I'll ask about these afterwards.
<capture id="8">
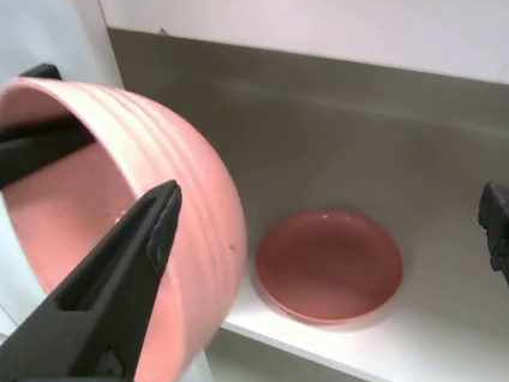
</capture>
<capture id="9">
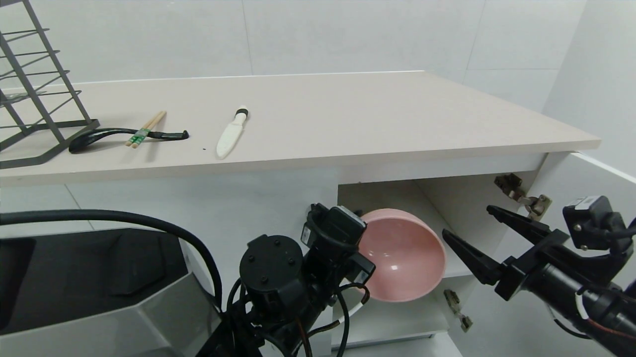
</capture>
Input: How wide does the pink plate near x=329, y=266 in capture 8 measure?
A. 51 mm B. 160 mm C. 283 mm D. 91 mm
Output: B
